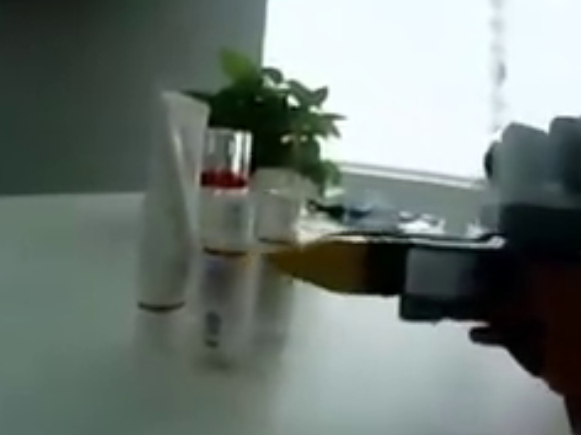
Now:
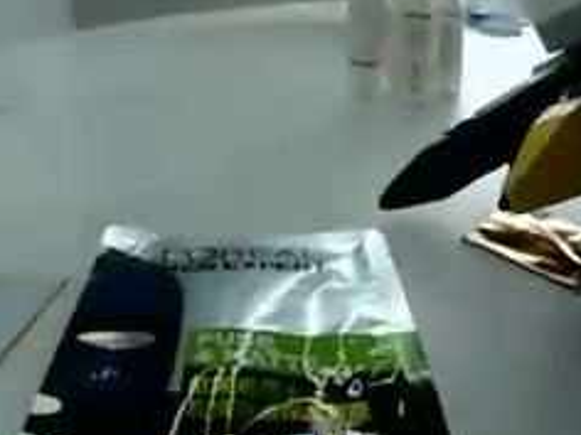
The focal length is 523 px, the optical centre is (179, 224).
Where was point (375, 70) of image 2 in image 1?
[167, 314]
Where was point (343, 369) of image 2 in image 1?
out of view
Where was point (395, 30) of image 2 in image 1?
[195, 267]
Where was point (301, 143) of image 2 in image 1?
[24, 427]
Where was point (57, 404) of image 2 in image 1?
out of view
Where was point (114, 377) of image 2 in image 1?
out of view
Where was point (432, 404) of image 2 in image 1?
out of view
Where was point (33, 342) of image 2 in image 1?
out of view
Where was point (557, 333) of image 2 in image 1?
out of view
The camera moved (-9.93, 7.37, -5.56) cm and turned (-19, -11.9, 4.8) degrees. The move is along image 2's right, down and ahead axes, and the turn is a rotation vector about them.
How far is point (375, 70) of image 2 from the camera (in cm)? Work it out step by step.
Match in image 1: (167, 314)
Lens distortion: too large to triangulate
Estimated depth ≈ 41.5 cm
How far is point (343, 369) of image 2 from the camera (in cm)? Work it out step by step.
Match in image 1: out of view, so can't triangulate
Estimated depth ≈ 14.5 cm
